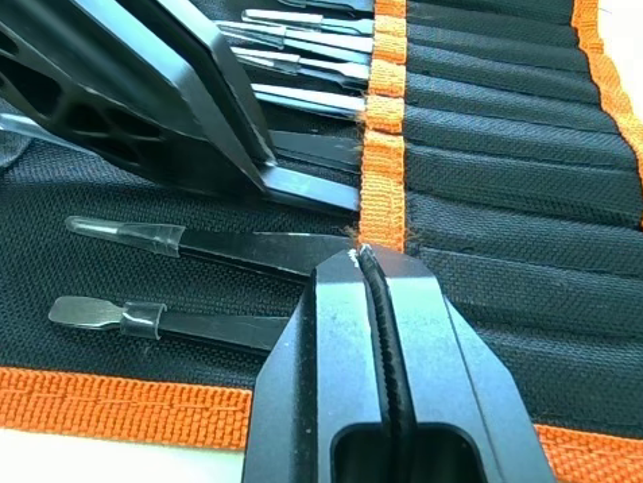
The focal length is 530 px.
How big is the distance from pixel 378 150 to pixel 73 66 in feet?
0.23

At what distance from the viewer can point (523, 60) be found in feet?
0.54

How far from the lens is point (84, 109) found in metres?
0.10

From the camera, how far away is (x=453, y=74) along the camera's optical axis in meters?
0.15

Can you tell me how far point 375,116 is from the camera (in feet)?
0.45

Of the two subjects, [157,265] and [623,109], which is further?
[623,109]

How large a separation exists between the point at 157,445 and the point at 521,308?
73mm

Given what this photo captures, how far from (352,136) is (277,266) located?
4.5 cm

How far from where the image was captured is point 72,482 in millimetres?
88

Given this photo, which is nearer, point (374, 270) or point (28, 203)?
point (374, 270)

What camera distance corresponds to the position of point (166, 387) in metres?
0.09

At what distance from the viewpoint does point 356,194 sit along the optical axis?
122 millimetres

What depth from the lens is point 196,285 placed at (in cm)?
11.0

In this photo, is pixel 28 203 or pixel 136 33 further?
pixel 28 203

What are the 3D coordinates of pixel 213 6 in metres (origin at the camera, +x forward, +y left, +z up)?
(0.174, 0.036, 0.079)

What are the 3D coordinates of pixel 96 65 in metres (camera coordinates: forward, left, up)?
(0.091, 0.040, 0.031)

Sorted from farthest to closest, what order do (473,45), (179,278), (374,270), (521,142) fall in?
(473,45), (521,142), (179,278), (374,270)

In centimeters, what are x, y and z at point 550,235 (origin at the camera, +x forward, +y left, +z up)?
(11.9, -5.1, 0.1)

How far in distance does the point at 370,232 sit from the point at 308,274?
1.8 centimetres

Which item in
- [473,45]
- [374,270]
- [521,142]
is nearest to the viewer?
[374,270]

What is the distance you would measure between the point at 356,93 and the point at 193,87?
0.06 meters

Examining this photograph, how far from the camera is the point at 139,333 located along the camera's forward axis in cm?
10.2
